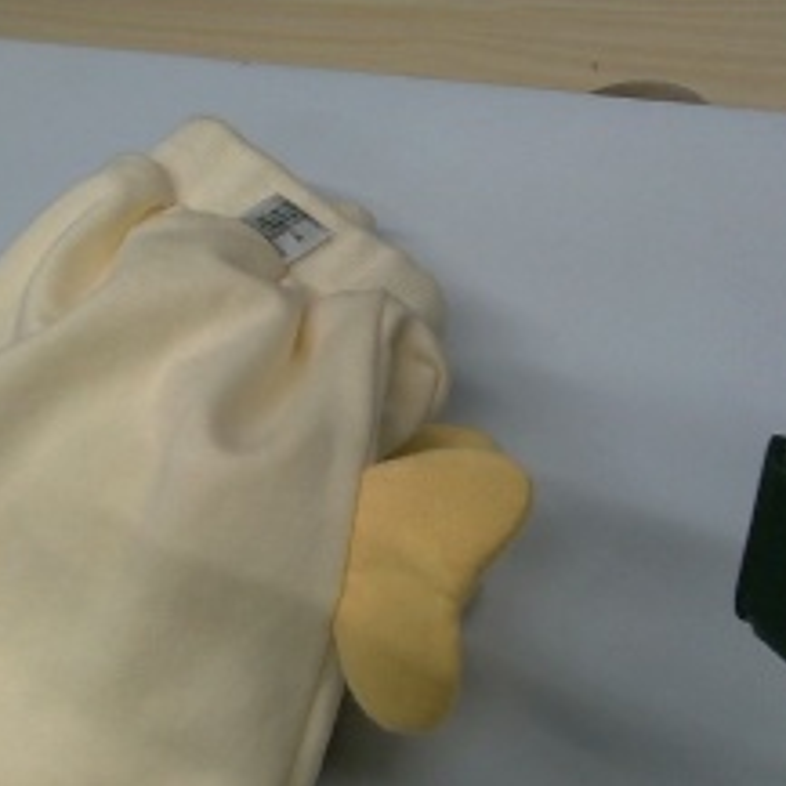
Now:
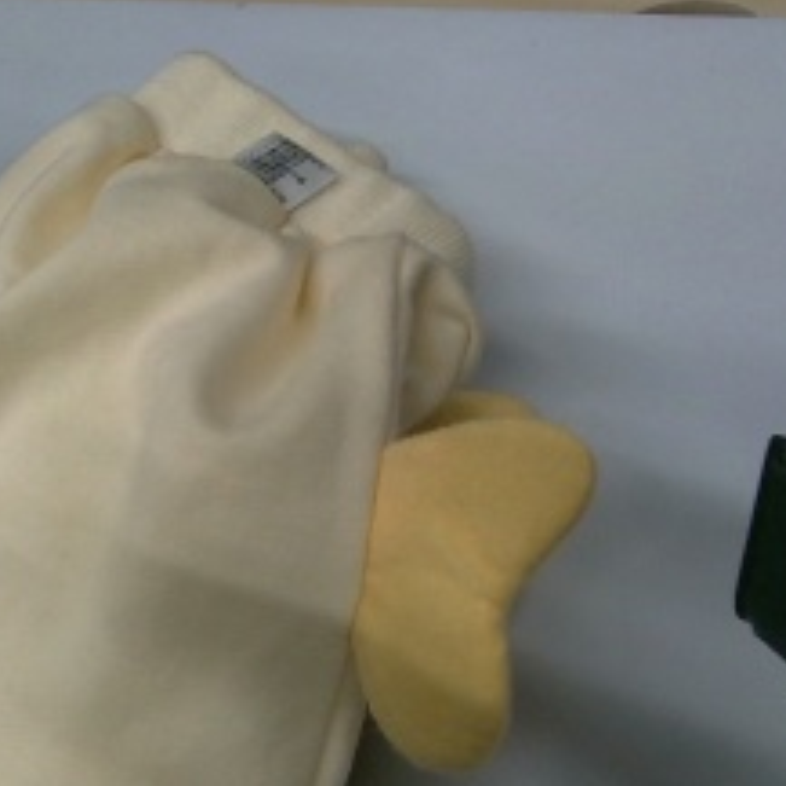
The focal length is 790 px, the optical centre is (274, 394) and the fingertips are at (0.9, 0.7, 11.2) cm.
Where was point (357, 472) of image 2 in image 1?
[342, 489]
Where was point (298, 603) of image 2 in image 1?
[292, 593]
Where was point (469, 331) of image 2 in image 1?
[438, 374]
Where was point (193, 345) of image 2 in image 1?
[206, 379]
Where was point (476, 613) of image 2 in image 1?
[435, 606]
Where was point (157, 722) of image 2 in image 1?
[170, 693]
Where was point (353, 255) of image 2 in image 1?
[342, 307]
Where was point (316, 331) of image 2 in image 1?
[311, 370]
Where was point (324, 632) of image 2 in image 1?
[312, 618]
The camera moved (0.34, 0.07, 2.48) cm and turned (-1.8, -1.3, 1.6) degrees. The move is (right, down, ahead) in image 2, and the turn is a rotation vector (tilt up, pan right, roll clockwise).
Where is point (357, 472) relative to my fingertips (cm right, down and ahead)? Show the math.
Match in image 1: (342, 489)
Lens distortion: small
Without the rotation = (342, 489) rotated by (1.8, 1.3, -1.6) degrees = (362, 462)
Parallax in y = 462 − 472 = -10 px
Pixels from centre = 462 − 394 = 68 px
Depth = (focal length × move down − pixels from centre × move ahead) ÷ parallax = (790 × 0.07 − 68 × 2.48) ÷ (-10) = (55.3 − 168.64) ÷ (-10) = -113.34 ÷ (-10) = 11.3 cm
Right of the camera = (x − centre x) × depth ÷ focal length = (357 − 274) × 11.3 ÷ 790 = 1.2 cm
Down from the camera = (y − centre y) × depth ÷ focal length = (472 − 394) × 11.3 ÷ 790 = 1.1 cm
From the fingertips = (right, down, depth) − fingertips = (1.2, 1.1, 11.3) − (0.9, 0.7, 11.2) = (0.3, 0.4, 0.1) cm
Between the fingers? yes
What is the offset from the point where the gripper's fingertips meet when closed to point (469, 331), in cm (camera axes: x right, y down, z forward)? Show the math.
Match in image 1: (438, 374)
Lens distortion: small
Without the rotation = (438, 374) rotated by (1.8, 1.3, -1.6) degrees = (456, 344)
Parallax in x = 456 − 469 = -13 px
Pixels from centre = 456 − 274 = 182 px
Depth = (focal length × move right − pixels from centre × move ahead) ÷ parallax = (790 × 0.34 − 182 × 2.48) ÷ (-13) = (268.6 − 451.36) ÷ (-13) = -182.76 ÷ (-13) = 14.1 cm
Right of the camera = (x − centre x) × depth ÷ focal length = (469 − 274) × 14.1 ÷ 790 = 3.5 cm
Down from the camera = (y − centre y) × depth ÷ focal length = (331 − 394) × 14.1 ÷ 790 = -1.1 cm
From the fingertips = (right, down, depth) − fingertips = (3.5, -1.1, 14.1) − (0.9, 0.7, 11.2) = (2.6, -1.8, 2.9) cm
Between the fingers? no
